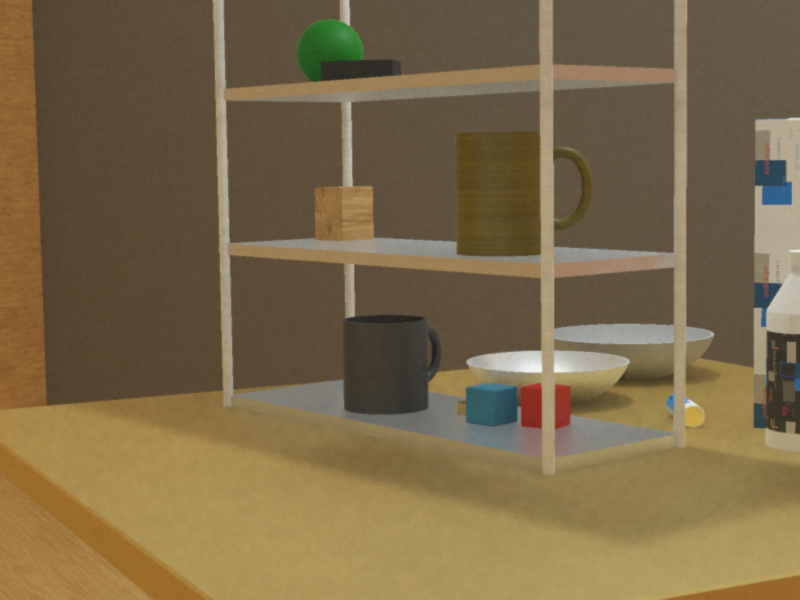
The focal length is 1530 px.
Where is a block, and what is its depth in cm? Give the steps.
Position in the image: (491, 404)
Endpoints: (466, 405), (516, 405)
Span in the image = 516 - 466 = 50 px
Physical span: about 4.5 cm
Depth = focal length * physical span / span in the image = 1530 * 4.5 / 50 = 137.7 cm
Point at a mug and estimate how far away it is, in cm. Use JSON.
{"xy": [506, 193], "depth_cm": 128.2}
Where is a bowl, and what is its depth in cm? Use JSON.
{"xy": [564, 361], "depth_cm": 162.7}
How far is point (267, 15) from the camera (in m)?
5.13
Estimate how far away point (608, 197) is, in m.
4.62
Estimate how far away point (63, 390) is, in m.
5.70
